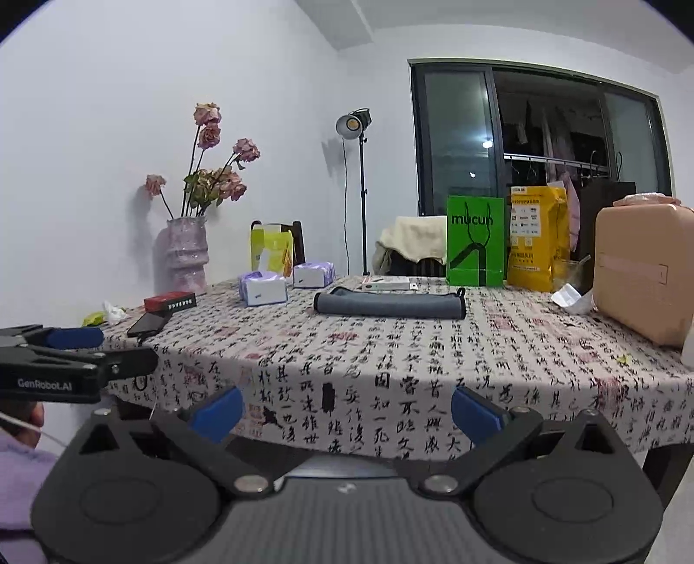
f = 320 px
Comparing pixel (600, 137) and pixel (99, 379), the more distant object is pixel (600, 137).
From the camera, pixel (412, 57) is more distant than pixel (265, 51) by 2.4 feet.
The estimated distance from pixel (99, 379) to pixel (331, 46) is 9.3 feet.
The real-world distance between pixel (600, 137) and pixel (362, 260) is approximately 11.0 feet.
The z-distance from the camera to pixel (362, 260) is 7.4 feet.
